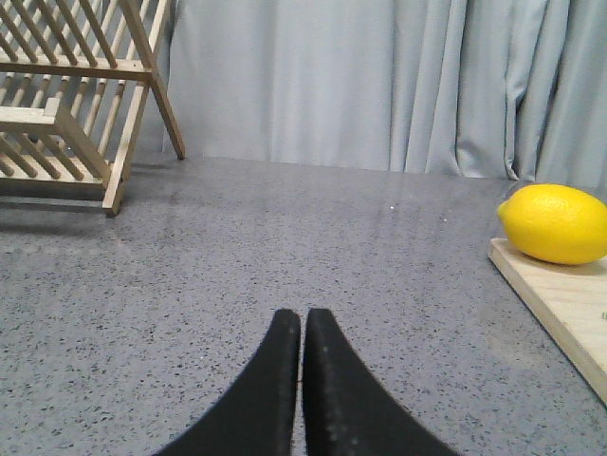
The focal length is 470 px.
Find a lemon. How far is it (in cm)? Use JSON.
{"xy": [555, 223], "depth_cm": 36.4}
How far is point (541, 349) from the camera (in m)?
0.301
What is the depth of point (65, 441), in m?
0.210
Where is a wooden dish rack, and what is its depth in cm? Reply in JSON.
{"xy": [71, 94], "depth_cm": 56.7}
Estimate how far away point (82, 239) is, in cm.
41.7
